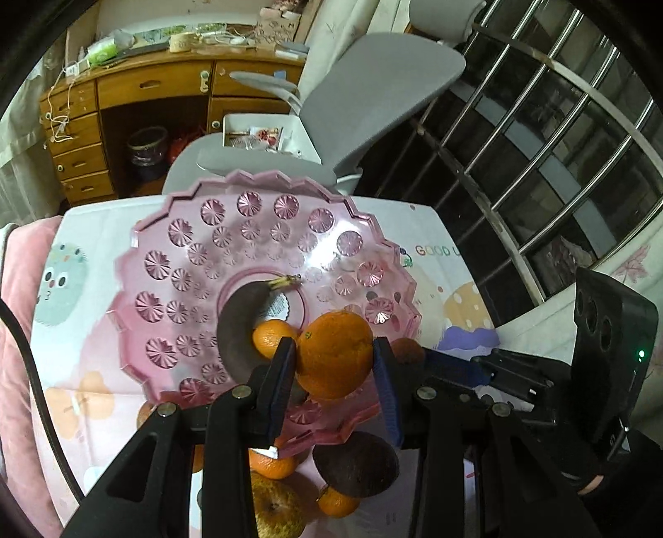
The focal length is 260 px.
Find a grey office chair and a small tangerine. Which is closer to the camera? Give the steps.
Grey office chair: pixel (365, 95), depth ≈ 45.9 cm
Small tangerine: pixel (269, 337), depth ≈ 20.6 cm
Compare the depths: 20.6 < 45.9
Closer: small tangerine
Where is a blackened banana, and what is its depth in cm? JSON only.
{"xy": [235, 326], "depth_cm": 20.5}
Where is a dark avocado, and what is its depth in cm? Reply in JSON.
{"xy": [356, 463], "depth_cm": 14.5}
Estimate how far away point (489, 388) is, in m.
0.296
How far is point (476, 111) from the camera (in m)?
0.442
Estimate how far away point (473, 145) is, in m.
0.476
